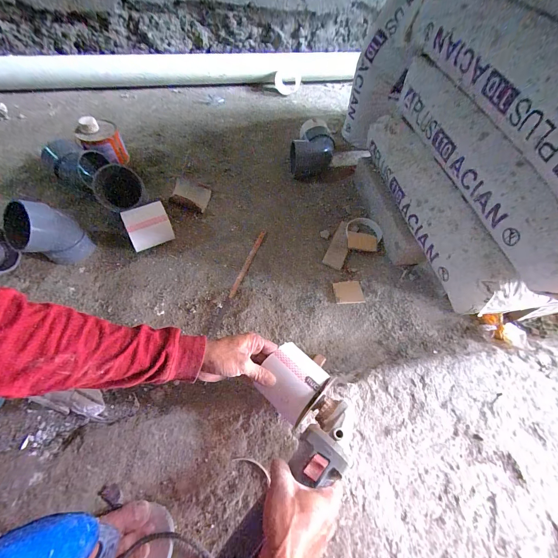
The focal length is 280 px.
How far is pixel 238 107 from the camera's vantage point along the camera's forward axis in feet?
3.381

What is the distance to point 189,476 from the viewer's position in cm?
40.9

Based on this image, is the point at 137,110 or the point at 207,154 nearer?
the point at 207,154

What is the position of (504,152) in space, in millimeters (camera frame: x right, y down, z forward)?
(361, -202, 453)

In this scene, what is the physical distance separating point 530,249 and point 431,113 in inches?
13.61

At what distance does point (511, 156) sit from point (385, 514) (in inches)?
22.47

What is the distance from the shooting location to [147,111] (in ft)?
3.407

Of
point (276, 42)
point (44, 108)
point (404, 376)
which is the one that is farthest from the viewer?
point (276, 42)

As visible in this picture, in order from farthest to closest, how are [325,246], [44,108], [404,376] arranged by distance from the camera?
[44,108]
[325,246]
[404,376]

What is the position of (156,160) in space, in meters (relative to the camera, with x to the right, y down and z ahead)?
(-0.370, -0.357, 0.861)

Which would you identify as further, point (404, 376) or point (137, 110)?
point (137, 110)

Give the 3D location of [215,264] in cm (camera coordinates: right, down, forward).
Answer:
(-14.7, -3.3, 66.4)

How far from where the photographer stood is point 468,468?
0.443m

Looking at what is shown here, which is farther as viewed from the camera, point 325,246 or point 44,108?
point 44,108

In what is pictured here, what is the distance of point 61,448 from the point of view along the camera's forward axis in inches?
16.89

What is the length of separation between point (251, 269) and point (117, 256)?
31.2 cm

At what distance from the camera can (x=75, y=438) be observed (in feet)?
1.422

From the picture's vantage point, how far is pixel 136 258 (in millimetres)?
661

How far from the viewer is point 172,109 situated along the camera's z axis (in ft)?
3.344

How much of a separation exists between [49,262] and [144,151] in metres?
0.431

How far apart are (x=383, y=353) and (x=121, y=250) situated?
0.629 metres

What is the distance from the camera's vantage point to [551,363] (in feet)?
1.829

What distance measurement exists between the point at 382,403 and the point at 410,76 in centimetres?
72.6
